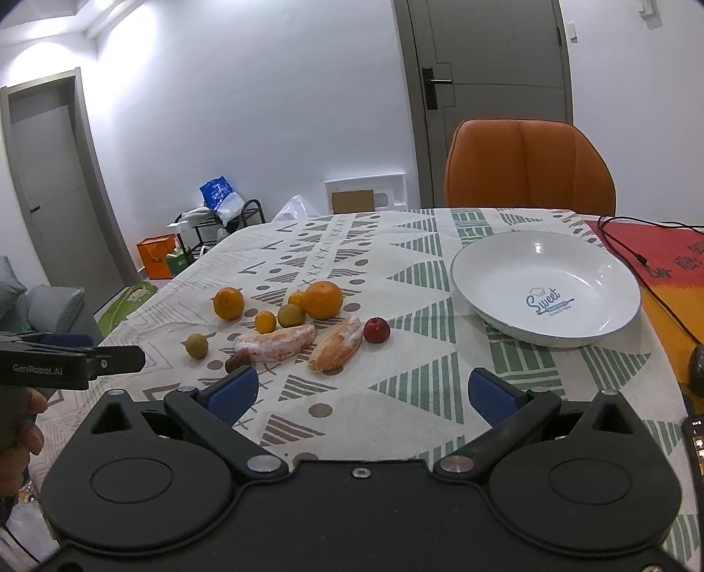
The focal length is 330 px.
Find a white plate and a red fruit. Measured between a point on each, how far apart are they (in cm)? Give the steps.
White plate: pixel (546, 288), depth ~ 32.8 cm
Red fruit: pixel (377, 330), depth ~ 30.4 cm
Offset in the image plane ~ 19.6 cm
Depth offset = 32.8 - 30.4 = 2.4 cm
Straight-line distance = sqrt(offset in the image plane**2 + depth offset**2) = sqrt(19.6**2 + 2.4**2) = 19.7 cm
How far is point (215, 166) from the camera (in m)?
1.946
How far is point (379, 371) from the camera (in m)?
0.277
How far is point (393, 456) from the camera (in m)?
0.203
